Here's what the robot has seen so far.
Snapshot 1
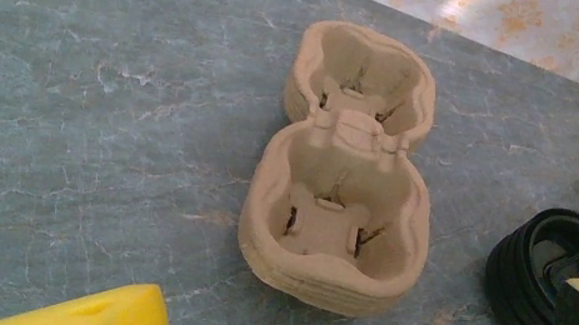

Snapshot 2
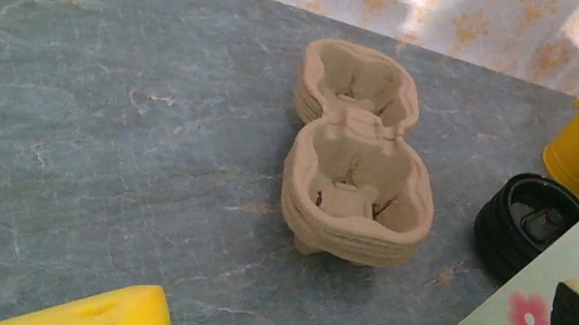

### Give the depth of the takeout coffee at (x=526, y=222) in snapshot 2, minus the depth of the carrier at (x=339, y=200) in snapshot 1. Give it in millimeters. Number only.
92

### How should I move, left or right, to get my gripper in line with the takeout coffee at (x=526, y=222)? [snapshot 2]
right

